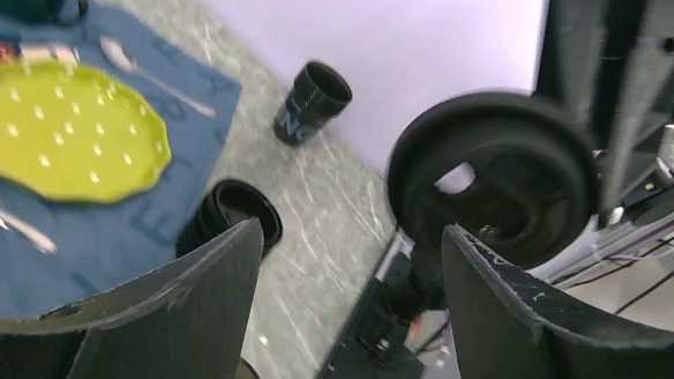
[request] How much lateral travel brings the tool tip in line with the cloth near (109, 245)?
A) right: 25.7 cm
B) left: 25.7 cm
[reply] B
[request] What's the along-axis gap between the gripper tips and the cloth near (109, 245)?
A) 23.4 cm
B) 15.1 cm
[reply] B
